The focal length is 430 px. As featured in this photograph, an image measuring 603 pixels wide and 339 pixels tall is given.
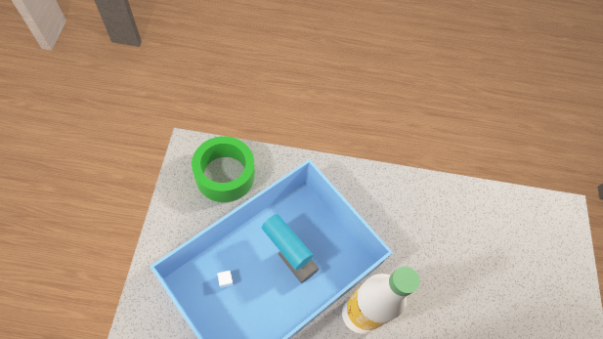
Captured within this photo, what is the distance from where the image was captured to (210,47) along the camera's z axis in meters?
2.093

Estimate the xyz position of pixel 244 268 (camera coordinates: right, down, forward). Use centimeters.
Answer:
(-9.3, 16.1, 69.5)

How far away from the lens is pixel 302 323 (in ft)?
1.949

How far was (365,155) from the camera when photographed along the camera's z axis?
1891 millimetres

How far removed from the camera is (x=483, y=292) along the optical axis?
718 mm

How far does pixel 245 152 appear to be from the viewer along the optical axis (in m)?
0.743

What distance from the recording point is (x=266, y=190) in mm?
685

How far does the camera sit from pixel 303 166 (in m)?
0.713

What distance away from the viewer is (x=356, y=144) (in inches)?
75.40

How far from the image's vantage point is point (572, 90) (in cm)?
217.2

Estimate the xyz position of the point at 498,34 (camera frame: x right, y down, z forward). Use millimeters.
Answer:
(1004, -685, 2303)
